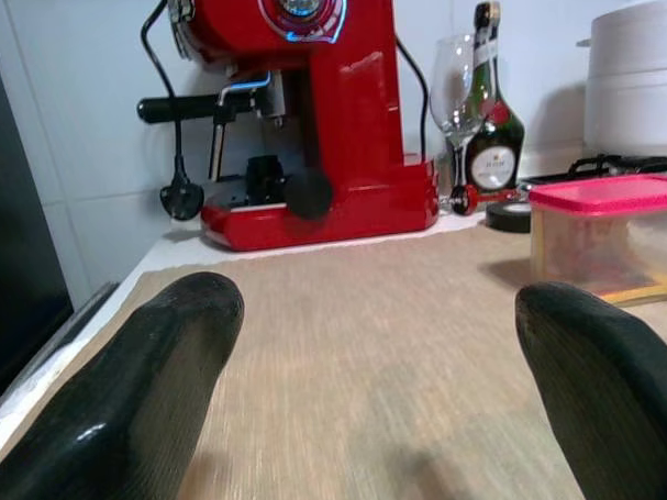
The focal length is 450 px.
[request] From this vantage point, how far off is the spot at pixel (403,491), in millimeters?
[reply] Approximately 155 millimeters.
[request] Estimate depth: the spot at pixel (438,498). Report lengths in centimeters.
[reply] Approximately 15.1 centimeters.
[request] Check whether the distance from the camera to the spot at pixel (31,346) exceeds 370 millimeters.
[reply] Yes.
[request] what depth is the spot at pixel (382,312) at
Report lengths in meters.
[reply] Approximately 0.292 meters.
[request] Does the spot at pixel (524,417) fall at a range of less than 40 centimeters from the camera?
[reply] Yes.
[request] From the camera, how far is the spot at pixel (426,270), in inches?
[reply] Approximately 14.1 inches.
